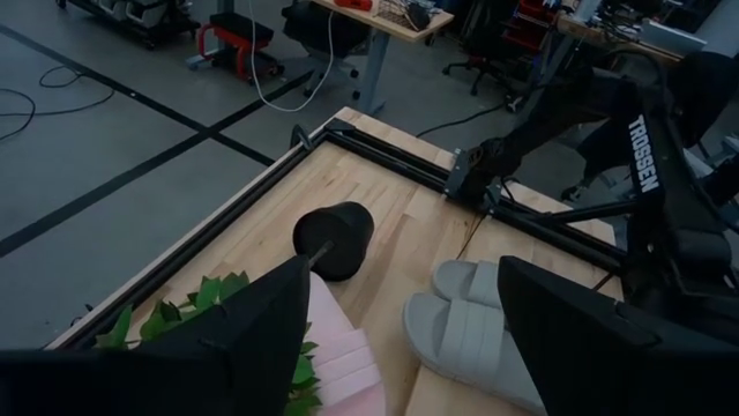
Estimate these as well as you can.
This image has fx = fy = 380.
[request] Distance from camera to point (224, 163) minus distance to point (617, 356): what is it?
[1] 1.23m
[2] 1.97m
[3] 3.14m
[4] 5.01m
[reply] 2
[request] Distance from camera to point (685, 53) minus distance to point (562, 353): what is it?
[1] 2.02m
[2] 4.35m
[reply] 1
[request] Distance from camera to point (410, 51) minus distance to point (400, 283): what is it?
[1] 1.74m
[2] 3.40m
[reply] 2
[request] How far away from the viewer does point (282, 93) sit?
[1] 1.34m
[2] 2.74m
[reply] 2
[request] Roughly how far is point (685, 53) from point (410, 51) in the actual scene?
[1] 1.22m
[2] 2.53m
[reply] 2
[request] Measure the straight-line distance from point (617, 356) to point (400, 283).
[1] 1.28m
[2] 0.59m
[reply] 2
